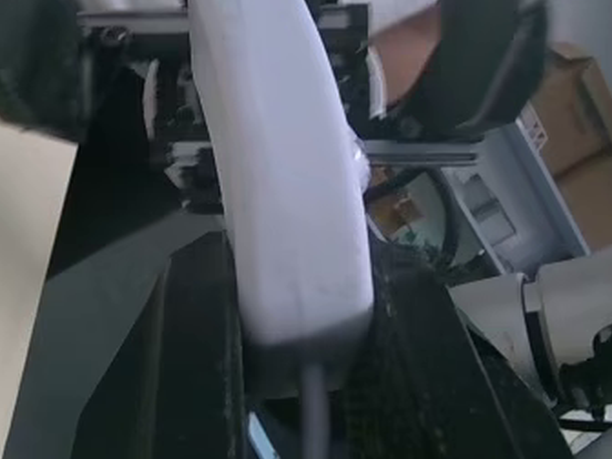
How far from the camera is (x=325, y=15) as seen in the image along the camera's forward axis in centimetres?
16.4

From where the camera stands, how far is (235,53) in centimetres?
8.2

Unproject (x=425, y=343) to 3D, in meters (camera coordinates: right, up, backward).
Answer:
(0.011, -0.011, -0.069)

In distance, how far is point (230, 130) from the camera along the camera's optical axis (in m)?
0.080

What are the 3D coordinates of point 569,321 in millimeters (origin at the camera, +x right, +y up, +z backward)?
(115, -40, -334)

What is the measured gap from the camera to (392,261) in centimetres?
7.9

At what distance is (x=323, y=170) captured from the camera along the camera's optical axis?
7.8 centimetres

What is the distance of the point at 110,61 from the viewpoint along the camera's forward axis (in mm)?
174

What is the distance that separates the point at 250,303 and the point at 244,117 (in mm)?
21

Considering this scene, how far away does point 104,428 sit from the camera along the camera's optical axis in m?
0.063

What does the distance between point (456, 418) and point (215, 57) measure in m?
0.048

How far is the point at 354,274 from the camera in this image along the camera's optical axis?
7.6 centimetres

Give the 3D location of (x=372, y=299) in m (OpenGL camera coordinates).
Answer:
(0.007, -0.007, -0.076)

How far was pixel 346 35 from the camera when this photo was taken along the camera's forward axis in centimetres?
16.5
